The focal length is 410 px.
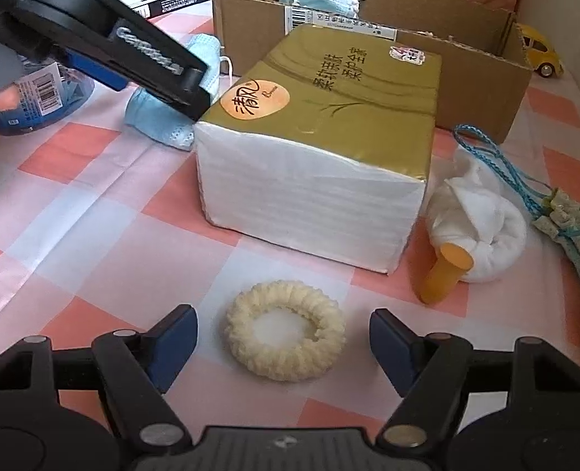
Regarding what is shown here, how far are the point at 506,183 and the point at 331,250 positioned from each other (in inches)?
4.34

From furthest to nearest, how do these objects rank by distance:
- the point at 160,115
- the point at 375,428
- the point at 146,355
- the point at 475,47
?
the point at 475,47 → the point at 160,115 → the point at 375,428 → the point at 146,355

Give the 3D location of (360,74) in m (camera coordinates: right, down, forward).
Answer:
(0.034, -0.078, 0.189)

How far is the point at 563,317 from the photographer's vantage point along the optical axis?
16.9 centimetres

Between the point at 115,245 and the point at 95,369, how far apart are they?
0.12 meters

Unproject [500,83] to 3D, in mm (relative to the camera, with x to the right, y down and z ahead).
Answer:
(134, -95, 225)

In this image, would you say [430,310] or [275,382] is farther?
[430,310]

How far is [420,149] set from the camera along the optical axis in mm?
154

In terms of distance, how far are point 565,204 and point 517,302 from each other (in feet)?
0.22

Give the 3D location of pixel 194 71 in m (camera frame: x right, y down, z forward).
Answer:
(-0.039, -0.067, 0.157)

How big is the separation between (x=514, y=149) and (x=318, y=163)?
186 mm

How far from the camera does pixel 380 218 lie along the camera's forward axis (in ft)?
0.53

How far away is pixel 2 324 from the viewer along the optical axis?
0.15 m

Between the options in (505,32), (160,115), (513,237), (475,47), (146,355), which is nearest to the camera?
(146,355)

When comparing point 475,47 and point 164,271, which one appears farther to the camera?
point 475,47

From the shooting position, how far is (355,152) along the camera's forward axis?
0.15 m

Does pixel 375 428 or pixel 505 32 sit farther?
pixel 505 32

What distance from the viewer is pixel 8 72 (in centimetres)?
13.6

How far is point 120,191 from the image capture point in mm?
214

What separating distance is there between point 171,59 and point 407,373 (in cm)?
13.6

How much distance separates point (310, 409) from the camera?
0.14 metres

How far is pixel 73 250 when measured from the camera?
186 millimetres

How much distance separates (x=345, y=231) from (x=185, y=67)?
9.4cm
